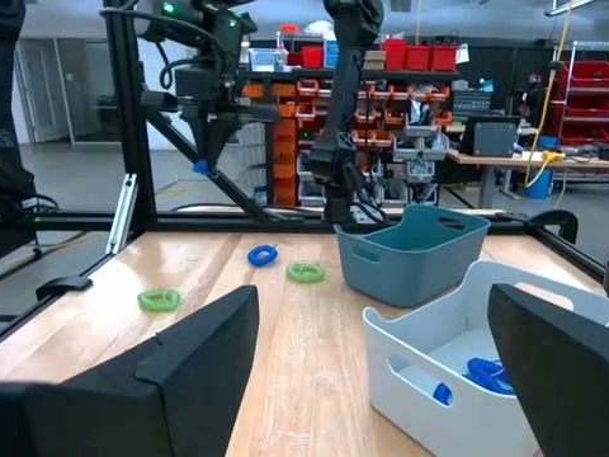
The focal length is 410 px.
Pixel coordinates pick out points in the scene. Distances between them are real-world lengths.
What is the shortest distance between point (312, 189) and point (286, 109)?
21.48 inches

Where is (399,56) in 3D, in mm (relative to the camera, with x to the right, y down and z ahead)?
(508, -919, 2140)

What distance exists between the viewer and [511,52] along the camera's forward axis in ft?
13.547

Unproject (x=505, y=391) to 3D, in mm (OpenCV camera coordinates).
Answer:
(168, 136, 325)

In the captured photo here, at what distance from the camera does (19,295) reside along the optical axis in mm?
2364

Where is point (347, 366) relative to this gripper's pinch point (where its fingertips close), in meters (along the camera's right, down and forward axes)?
(0.023, 0.112, 0.275)

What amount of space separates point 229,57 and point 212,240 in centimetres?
30.8

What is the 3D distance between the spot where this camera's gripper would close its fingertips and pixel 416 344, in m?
0.299

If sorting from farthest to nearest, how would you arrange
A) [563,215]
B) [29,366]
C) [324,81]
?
1. [324,81]
2. [563,215]
3. [29,366]

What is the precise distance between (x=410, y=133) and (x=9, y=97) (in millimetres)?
1809

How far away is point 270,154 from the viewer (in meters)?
2.726

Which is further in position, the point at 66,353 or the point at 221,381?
the point at 66,353

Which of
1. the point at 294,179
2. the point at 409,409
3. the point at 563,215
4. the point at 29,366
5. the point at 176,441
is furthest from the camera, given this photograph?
the point at 294,179

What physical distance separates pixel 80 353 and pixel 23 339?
0.075m

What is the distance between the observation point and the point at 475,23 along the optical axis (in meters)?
4.493

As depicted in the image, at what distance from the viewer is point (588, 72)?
11.463ft

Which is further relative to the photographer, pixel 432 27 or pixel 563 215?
pixel 432 27

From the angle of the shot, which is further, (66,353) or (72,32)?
(72,32)

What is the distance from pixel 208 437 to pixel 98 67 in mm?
5547

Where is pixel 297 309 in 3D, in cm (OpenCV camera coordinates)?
(-0.7, 9.6, 48.8)

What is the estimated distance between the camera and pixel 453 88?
86.80 inches

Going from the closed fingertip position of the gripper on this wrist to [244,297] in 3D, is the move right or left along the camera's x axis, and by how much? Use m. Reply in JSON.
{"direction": "left", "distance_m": 0.032}

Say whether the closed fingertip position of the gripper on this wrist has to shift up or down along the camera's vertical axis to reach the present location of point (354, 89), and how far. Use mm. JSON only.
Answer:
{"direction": "up", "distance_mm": 265}

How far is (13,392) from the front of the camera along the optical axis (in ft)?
0.120

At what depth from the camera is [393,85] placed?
2171mm

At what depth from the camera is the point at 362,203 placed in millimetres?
756

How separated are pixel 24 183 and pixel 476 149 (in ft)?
6.810
